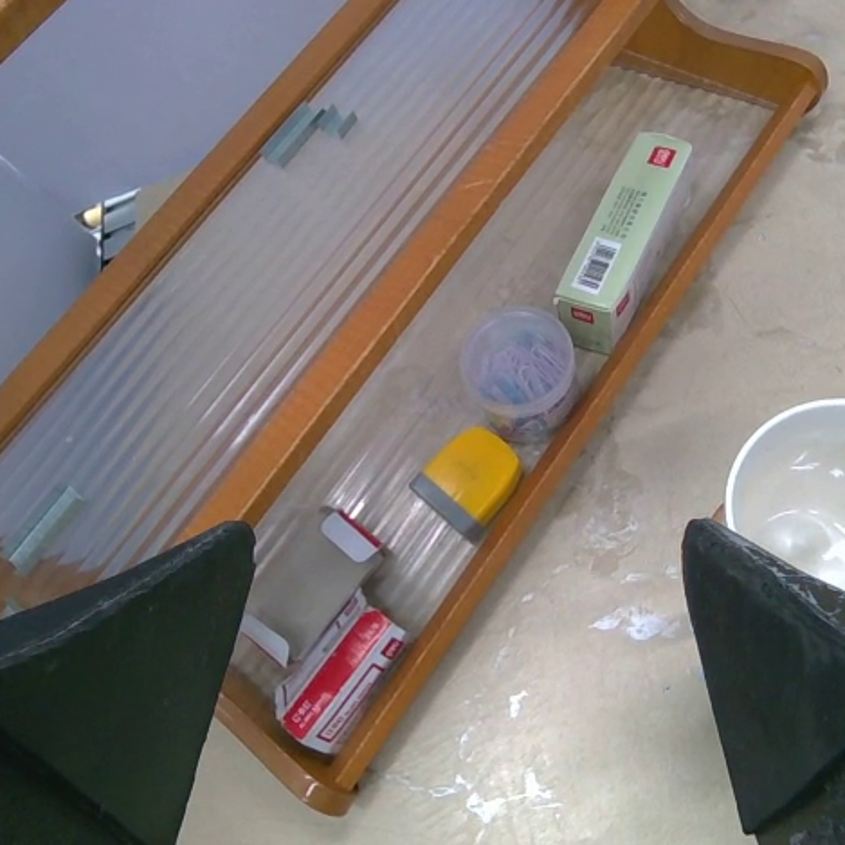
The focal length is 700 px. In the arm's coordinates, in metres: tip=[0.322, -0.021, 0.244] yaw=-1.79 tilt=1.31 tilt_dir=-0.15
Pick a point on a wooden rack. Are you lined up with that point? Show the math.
Wooden rack: at (761, 78)
Where the gripper would land if it went straight down: (600, 671)
Gap right in the image ≈ 0.130 m
Gap up in the image ≈ 0.344 m
Image right, in the arm's axes = (cos(yaw), sin(yaw)) = (cos(-1.79), sin(-1.79)) = (-0.217, -0.976)
Image up, in the arm's axes = (-sin(yaw), cos(yaw)) = (0.976, -0.217)
Move = gap right · image right + gap up · image up = 0.130 · (-0.217, -0.976) + 0.344 · (0.976, -0.217) = (0.308, -0.202) m
Target = tip + move = (0.322, -0.021) + (0.308, -0.202) = (0.630, -0.223) m
Length of the move = √(0.308² + (-0.202)²) = 0.368 m
Lined up (within 0.02 m)? 0.368 ≥ 0.02, so no
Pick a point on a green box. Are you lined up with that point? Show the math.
Green box: at (606, 285)
Where the gripper would land if it went straight down: (600, 671)
Gap right in the image ≈ 0.023 m
Gap up in the image ≈ 0.181 m
Image right, in the arm's axes = (cos(yaw), sin(yaw)) = (cos(-1.79), sin(-1.79)) = (-0.217, -0.976)
Image up, in the arm's axes = (-sin(yaw), cos(yaw)) = (0.976, -0.217)
Move = gap right · image right + gap up · image up = 0.023 · (-0.217, -0.976) + 0.181 · (0.976, -0.217) = (0.172, -0.062) m
Target = tip + move = (0.322, -0.021) + (0.172, -0.062) = (0.494, -0.083) m
Length of the move = √(0.172² + (-0.062)²) = 0.183 m
Lined up (within 0.02 m)? 0.183 ≥ 0.02, so no
